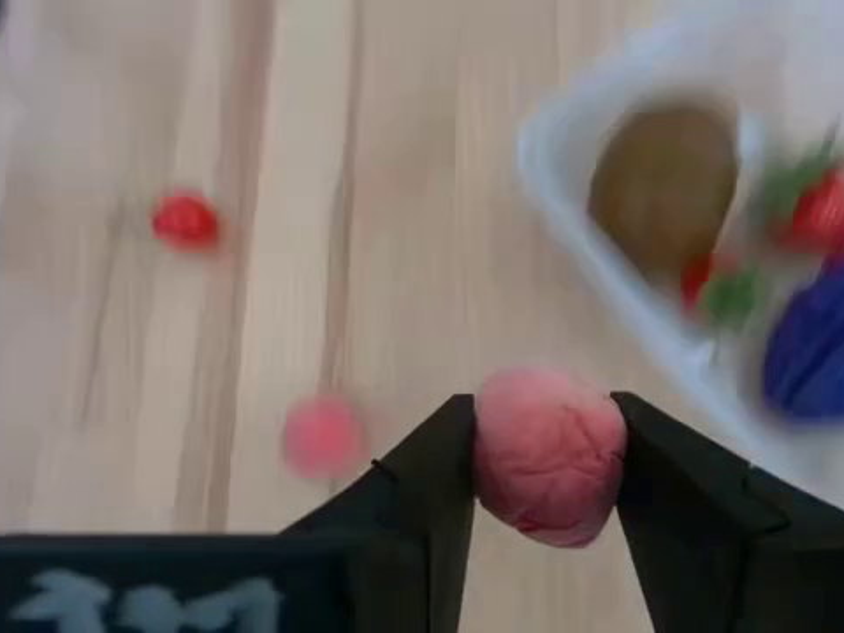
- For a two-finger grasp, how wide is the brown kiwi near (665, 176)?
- Roughly 46 mm.
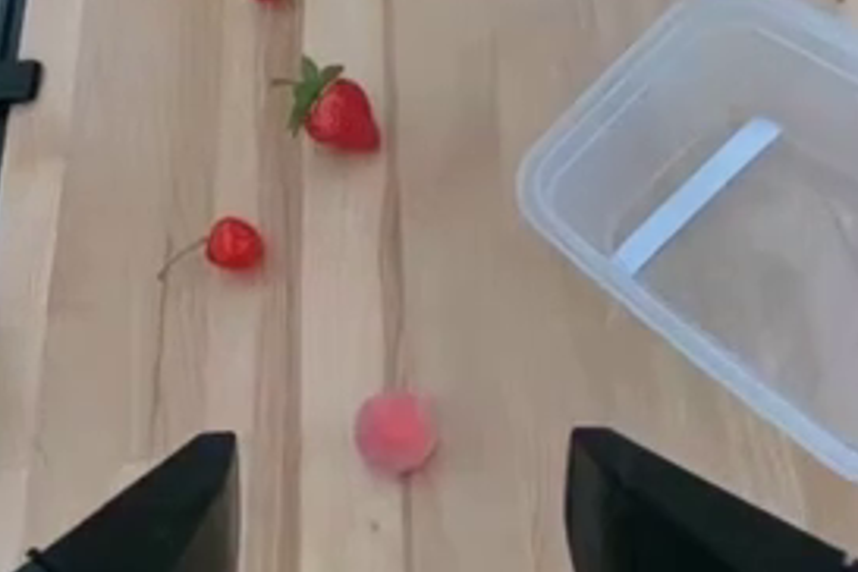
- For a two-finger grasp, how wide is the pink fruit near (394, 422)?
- Roughly 30 mm.
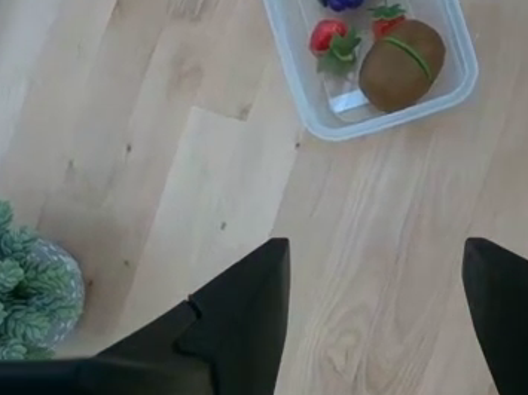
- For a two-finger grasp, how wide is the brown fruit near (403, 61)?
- Roughly 65 mm.
